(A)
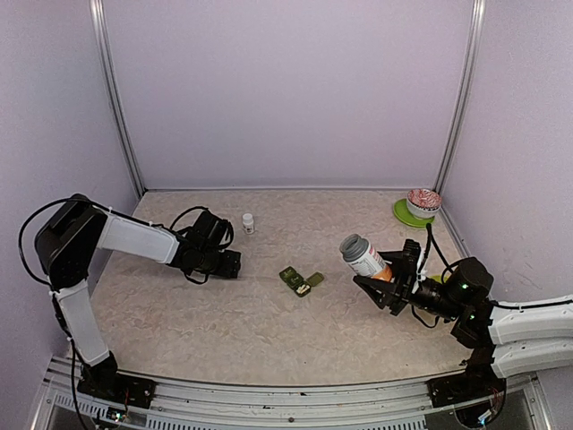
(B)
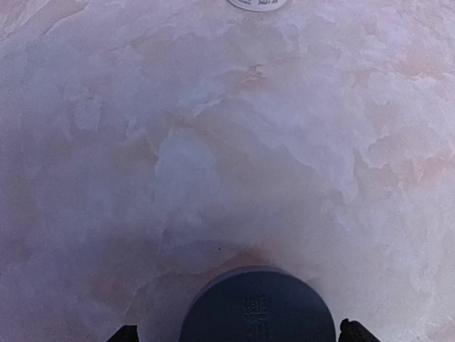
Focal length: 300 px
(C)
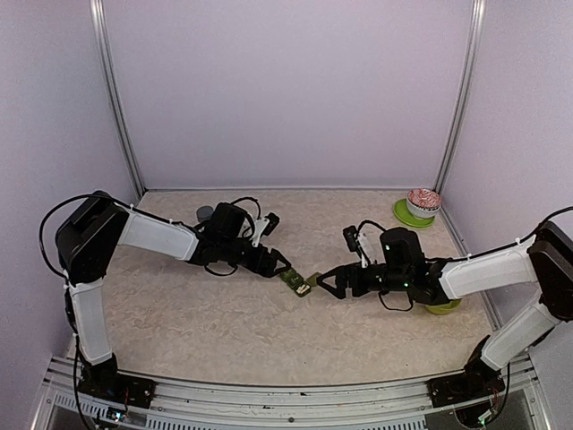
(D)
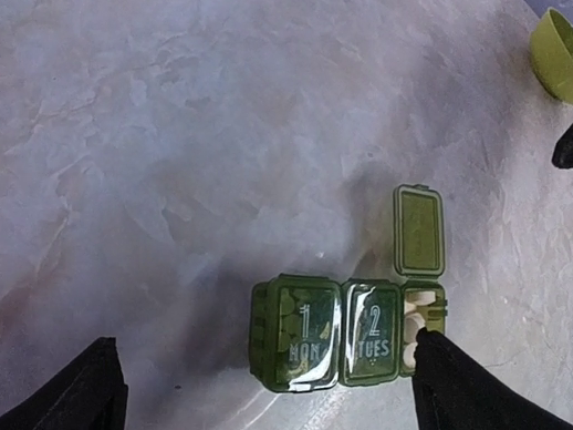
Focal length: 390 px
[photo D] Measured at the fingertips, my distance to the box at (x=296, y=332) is 30 millimetres.
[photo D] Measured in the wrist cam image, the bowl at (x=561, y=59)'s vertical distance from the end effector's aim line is 50 millimetres up.
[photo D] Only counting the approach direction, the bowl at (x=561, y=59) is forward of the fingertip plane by 242 millimetres.
